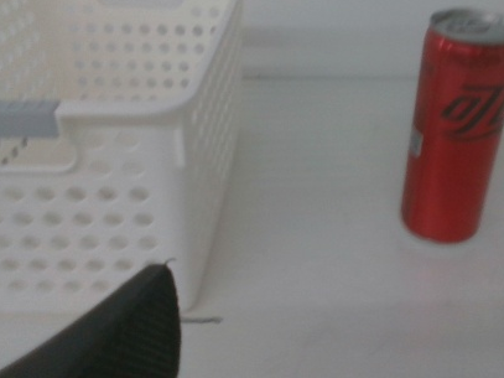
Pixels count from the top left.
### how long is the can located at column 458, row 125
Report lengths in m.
0.152 m.

